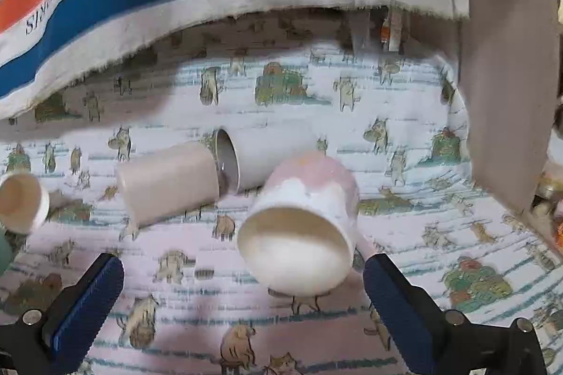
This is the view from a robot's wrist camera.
<question>Sweeping your eyes across the image from right to left, which do you reach first, the beige cup seen at (175, 179) or the pink-white cup seen at (287, 220)?</question>
<answer>the pink-white cup</answer>
<question>Gust hitting the beige cup seen at (175, 179) on its centre-facing side: would it move left or right in the photo?</question>
<answer>left</answer>
<question>If something were placed exactly halfway between the pink-white cup seen at (287, 220) and the white cup seen at (18, 196), would it appear to the left of the pink-white cup seen at (287, 220)?</question>
<answer>yes</answer>
<question>To set a sponge in the opposite half of the image from the white cup seen at (18, 196), should the robot put it in the right or left half?</question>
<answer>right</answer>
